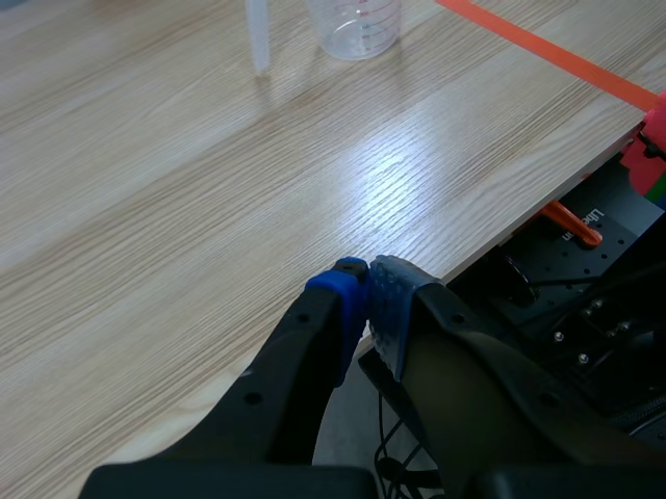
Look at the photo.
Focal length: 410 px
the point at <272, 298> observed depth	25.7 cm.
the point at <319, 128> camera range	32.3 cm.
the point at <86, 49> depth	42.5 cm.
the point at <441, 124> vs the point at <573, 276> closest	The point at <441, 124>.
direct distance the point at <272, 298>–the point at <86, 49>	37.1 cm.
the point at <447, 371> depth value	8.6 cm.
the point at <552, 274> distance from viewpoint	47.1 cm.
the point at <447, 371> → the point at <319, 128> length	27.1 cm.
